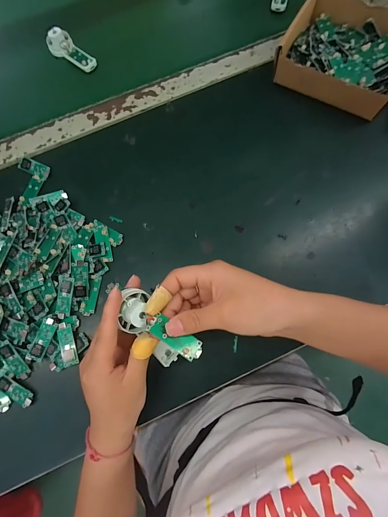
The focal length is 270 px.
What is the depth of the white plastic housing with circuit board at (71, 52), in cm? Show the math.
Endpoints: (47, 31), (91, 72)
True size ~ 9.6 cm
Size in the image = sqrt((91 - 47)**2 + (72 - 31)**2) = 60 px
Distance from the camera = focal length * true size / size in the image = 270 * 9.6 / 60 = 43.2 cm
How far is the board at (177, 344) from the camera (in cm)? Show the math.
Endpoints: (147, 318), (201, 354)
True size ~ 5.6 cm
Size in the image = sqrt((201 - 147)**2 + (354 - 318)**2) = 65 px
Distance from the camera = focal length * true size / size in the image = 270 * 5.6 / 65 = 23.3 cm
